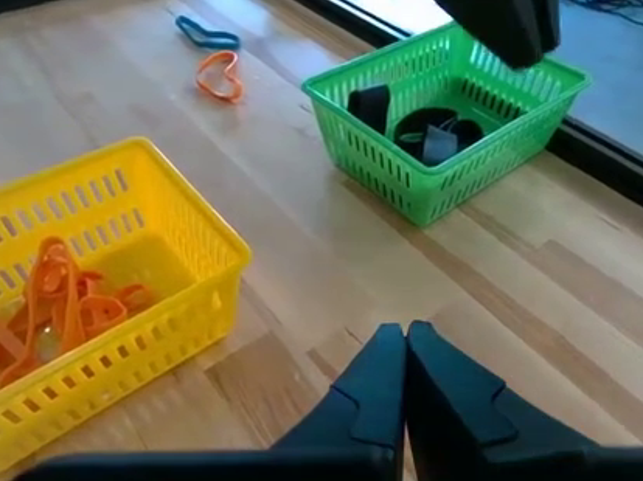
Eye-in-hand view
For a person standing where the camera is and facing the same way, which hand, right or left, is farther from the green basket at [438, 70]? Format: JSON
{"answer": "left"}

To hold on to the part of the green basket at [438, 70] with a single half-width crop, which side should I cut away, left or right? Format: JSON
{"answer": "left"}

